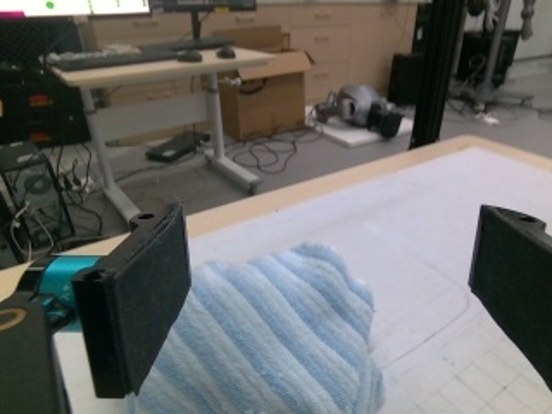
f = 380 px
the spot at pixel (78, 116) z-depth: 96 inches
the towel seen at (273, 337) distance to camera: 8 inches
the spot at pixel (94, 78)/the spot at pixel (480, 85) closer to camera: the spot at pixel (94, 78)
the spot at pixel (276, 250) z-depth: 15 inches
